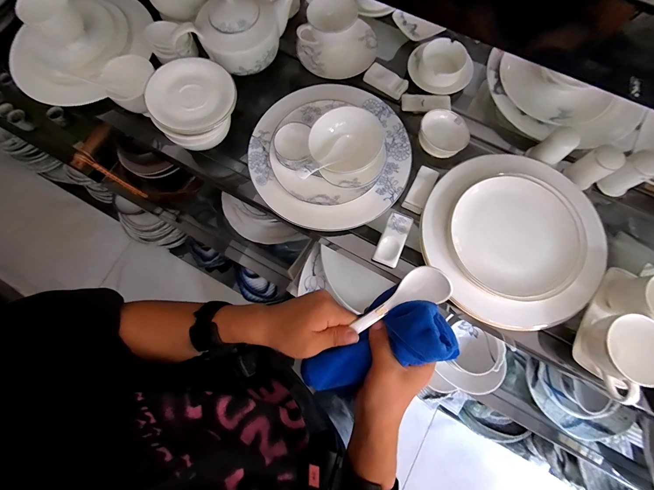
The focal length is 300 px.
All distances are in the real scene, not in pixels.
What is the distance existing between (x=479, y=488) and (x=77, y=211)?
2.137 m

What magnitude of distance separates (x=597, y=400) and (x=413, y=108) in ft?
2.276

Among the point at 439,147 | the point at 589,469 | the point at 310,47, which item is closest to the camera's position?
the point at 439,147

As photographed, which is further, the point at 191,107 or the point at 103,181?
the point at 103,181

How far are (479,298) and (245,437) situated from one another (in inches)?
13.77

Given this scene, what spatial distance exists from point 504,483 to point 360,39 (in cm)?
188.4

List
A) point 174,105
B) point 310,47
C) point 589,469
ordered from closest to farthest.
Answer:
1. point 174,105
2. point 310,47
3. point 589,469

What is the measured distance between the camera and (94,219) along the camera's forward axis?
150.0cm

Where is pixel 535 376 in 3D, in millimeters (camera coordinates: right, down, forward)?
(489, 309, 712)

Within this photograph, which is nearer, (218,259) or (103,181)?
(103,181)

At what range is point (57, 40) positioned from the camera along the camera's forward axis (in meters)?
0.518

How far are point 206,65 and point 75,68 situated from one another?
0.293 metres

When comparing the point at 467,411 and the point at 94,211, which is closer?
the point at 467,411

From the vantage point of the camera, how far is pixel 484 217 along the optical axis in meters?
0.448

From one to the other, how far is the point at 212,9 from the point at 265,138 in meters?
0.221

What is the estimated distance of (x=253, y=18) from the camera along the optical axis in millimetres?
481

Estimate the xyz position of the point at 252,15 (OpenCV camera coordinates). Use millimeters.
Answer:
(-118, -363, 480)

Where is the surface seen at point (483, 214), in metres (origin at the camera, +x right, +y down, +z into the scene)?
(0.231, -0.045, 0.449)

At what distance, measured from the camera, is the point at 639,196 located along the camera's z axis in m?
0.510

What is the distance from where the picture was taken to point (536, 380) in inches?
28.08

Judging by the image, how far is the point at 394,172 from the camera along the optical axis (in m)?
0.490

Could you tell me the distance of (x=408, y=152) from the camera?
497 millimetres

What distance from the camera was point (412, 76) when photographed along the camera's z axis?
54.6cm
